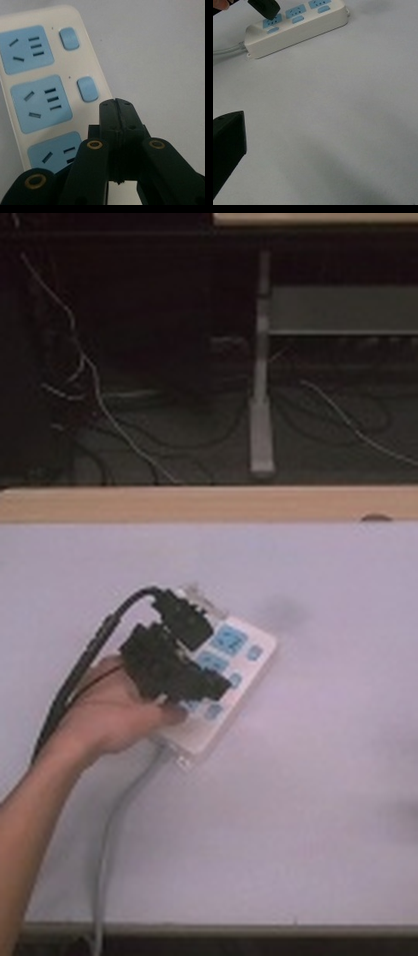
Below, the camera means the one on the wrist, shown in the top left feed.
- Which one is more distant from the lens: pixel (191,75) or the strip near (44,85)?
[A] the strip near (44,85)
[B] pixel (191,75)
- B
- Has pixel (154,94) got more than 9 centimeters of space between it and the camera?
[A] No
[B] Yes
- B
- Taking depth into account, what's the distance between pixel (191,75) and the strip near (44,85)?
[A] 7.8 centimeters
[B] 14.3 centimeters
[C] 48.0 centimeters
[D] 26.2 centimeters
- B
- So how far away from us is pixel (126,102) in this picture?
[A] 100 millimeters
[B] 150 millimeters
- A
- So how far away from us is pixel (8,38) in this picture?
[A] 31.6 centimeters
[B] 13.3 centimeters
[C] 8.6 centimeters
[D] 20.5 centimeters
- B
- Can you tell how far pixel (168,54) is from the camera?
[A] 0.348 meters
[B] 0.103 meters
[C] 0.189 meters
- C
